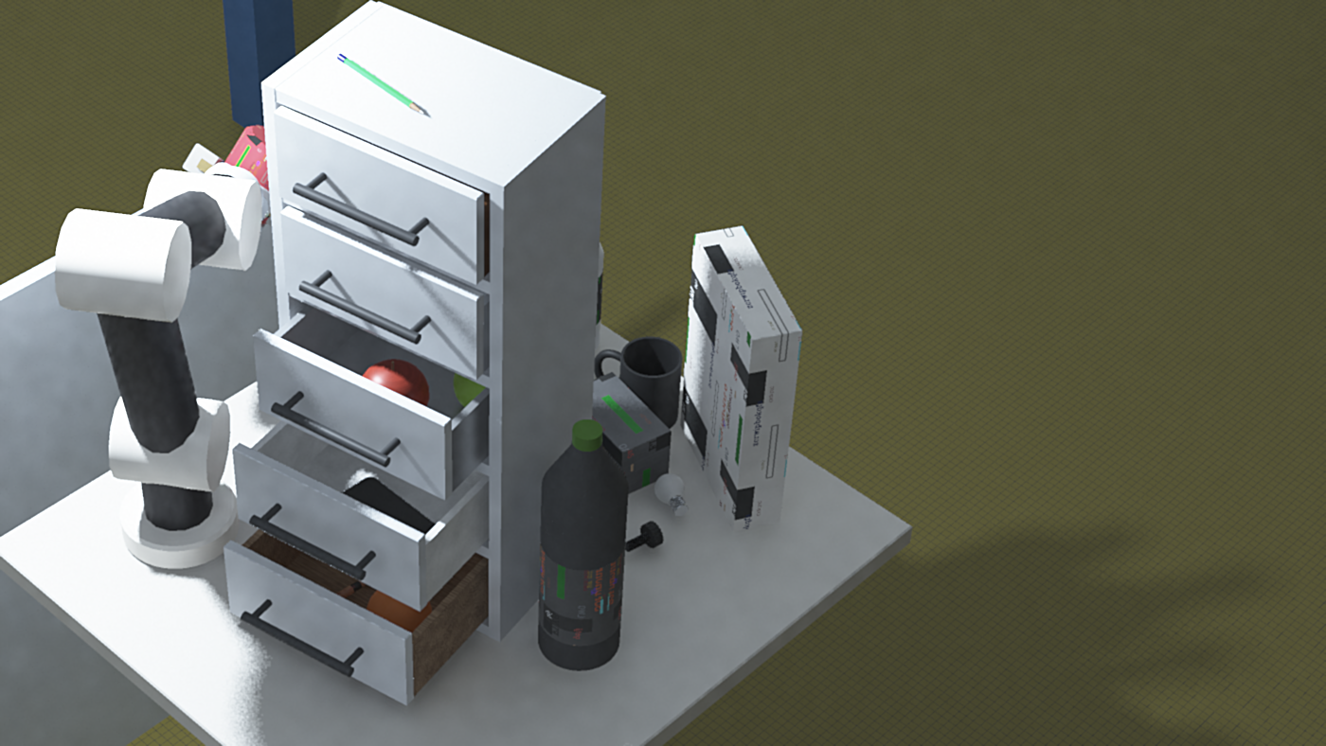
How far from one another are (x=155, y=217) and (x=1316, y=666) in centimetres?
201.4

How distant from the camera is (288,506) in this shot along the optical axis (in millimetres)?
2482

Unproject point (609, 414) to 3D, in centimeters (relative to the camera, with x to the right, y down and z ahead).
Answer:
(-6.1, 4.7, 278.6)

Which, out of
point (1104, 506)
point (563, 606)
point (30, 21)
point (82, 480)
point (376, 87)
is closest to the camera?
point (376, 87)

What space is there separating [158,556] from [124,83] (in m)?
2.137

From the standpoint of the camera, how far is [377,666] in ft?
8.242

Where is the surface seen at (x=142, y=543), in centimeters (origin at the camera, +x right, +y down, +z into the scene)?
(-56.4, 18.5, 265.5)

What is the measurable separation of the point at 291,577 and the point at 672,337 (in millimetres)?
1704

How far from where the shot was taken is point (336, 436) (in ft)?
7.844

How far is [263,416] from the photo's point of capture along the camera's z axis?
285.9cm

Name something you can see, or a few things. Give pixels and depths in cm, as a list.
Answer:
- bottle (582, 553): 247.3 cm
- bulb (671, 492): 276.1 cm

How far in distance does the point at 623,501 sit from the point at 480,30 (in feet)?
8.172

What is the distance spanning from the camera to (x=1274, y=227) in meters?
4.455

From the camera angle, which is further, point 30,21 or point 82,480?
point 30,21

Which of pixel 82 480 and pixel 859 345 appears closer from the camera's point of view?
pixel 82 480

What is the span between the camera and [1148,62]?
4.828 meters

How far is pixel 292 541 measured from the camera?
96.48 inches

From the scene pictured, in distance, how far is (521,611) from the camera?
2.636 m
